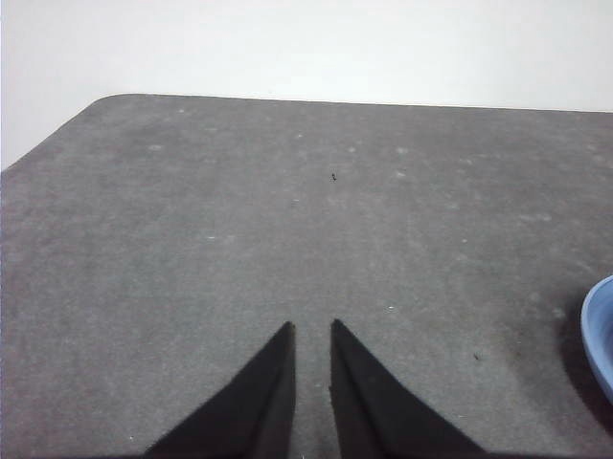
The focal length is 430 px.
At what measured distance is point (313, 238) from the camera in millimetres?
378

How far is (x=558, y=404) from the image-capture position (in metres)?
0.25

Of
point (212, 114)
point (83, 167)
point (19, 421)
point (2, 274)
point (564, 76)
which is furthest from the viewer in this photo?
point (564, 76)

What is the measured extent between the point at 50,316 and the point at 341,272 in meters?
0.20

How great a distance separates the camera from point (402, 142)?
578 millimetres

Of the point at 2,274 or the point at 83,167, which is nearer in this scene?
the point at 2,274

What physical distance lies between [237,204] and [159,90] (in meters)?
0.37

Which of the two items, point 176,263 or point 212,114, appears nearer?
point 176,263

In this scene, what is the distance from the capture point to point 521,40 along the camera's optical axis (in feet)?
2.20

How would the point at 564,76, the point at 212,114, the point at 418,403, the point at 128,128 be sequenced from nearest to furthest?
the point at 418,403 < the point at 128,128 < the point at 212,114 < the point at 564,76

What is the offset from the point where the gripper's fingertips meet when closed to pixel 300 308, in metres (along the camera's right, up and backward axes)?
(-0.010, -0.025, -0.180)

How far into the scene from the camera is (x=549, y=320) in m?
0.30

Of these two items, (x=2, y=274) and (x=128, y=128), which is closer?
(x=2, y=274)

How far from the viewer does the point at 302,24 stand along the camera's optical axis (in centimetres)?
64.6

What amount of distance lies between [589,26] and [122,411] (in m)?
0.79

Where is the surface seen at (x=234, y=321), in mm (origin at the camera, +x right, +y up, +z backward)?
(-53, -61, -290)

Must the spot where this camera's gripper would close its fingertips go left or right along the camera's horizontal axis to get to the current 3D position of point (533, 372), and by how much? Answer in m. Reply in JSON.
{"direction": "right", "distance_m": 0.132}

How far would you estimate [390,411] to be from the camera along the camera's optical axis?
3.02 inches

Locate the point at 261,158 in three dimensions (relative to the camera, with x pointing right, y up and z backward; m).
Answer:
(-0.061, 0.085, -0.514)

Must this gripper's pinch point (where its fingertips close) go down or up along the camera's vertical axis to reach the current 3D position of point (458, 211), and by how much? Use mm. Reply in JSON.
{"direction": "up", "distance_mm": 48}

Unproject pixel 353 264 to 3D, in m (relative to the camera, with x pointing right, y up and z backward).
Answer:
(0.032, -0.028, -0.349)

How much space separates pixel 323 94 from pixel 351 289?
462 mm

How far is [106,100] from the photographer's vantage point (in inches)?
26.17

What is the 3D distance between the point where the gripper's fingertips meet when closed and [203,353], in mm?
165

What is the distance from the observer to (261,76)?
683mm

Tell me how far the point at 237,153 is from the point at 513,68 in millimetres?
472

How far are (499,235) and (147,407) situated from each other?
0.32m
